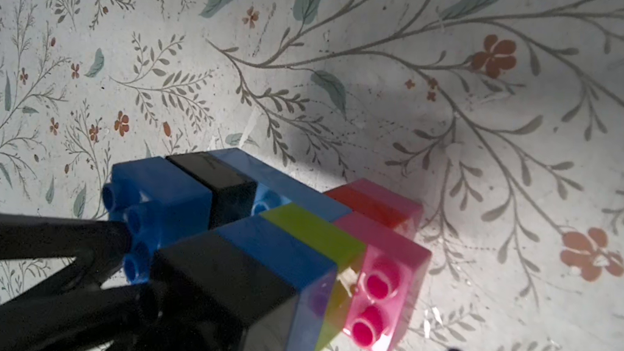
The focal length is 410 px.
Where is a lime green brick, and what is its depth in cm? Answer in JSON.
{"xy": [314, 231], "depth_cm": 12.6}
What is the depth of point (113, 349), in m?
0.101
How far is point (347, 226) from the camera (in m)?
0.137
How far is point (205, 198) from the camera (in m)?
0.136
